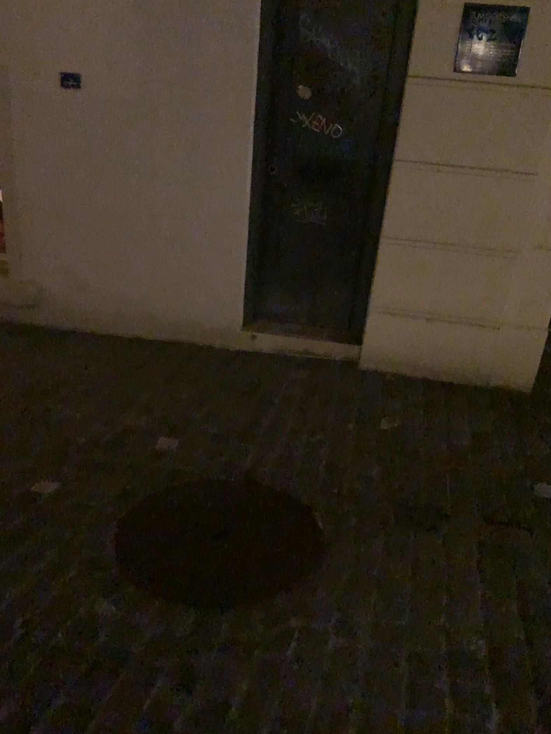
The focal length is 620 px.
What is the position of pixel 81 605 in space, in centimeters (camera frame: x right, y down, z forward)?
(-55, 67, 175)

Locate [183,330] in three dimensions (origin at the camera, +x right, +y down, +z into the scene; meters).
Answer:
(-0.54, -0.21, 3.66)

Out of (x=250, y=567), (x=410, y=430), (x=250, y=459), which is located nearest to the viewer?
(x=250, y=567)

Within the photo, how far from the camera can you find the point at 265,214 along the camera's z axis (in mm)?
3520

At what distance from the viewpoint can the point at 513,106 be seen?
9.38 ft

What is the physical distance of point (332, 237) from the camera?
3549 mm

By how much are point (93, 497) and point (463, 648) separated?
4.42 feet

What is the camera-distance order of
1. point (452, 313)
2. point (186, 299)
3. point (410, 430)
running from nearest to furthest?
point (410, 430), point (452, 313), point (186, 299)

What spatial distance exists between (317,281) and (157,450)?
5.05 feet

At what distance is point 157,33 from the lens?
10.0 feet

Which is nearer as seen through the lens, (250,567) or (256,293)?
(250,567)

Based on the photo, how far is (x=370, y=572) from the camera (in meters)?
2.00

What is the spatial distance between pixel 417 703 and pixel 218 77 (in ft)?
9.27

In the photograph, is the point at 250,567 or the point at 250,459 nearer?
the point at 250,567

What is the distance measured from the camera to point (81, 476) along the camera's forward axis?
2.41m

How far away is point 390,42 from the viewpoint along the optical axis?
314 cm

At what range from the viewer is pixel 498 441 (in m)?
2.84

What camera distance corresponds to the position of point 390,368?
3448 mm

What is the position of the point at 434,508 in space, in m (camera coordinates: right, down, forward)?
(0.60, 0.54, 2.36)

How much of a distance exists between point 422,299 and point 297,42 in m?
1.47

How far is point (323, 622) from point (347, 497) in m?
0.68

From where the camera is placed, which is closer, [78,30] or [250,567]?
[250,567]

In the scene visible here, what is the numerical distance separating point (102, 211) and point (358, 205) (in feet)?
4.70
